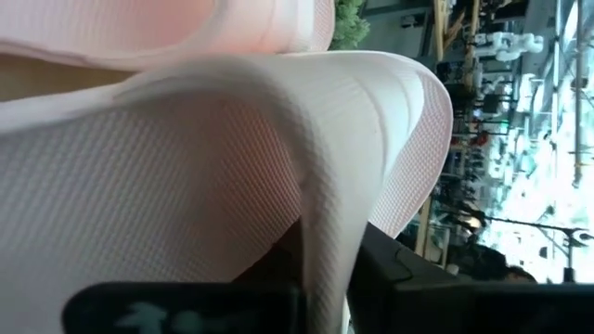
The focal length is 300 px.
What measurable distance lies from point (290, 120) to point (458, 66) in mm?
4117

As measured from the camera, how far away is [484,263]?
246.6cm

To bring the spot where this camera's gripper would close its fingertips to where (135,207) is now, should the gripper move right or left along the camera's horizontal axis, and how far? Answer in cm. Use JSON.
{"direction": "left", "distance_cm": 6.9}

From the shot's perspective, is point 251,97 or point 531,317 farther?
point 251,97

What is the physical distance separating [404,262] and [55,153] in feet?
0.341

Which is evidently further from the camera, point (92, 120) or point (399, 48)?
point (399, 48)

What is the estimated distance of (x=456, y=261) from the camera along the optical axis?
2.513 m

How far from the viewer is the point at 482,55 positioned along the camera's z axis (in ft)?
10.731

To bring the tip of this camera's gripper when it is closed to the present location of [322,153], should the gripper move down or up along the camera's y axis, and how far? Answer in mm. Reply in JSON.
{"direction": "up", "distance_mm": 22}

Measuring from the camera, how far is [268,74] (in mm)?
77

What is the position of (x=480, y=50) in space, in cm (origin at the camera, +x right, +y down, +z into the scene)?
(198.0, -128.9, 321.9)

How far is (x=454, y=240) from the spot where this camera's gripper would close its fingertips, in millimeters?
2887

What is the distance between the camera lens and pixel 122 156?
9.8 centimetres

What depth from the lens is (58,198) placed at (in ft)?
0.314

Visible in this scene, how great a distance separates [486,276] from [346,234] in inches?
115.75

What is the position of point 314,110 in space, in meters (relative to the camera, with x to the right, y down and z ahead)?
(0.004, -0.014, 0.074)

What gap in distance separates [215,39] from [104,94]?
52mm

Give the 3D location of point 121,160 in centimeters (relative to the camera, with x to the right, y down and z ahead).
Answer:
(-5.9, -0.3, 9.8)

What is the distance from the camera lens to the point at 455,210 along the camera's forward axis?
2.672 m

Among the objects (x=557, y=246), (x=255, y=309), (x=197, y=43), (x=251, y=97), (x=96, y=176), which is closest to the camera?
(x=255, y=309)

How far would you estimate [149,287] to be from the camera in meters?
0.034

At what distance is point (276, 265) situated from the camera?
0.206ft

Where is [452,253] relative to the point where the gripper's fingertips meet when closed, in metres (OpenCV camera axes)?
(1.307, 0.708, 2.428)

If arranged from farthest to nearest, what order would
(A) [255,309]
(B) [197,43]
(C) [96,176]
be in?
(B) [197,43]
(C) [96,176]
(A) [255,309]

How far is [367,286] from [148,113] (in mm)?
81

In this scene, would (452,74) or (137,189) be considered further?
(452,74)
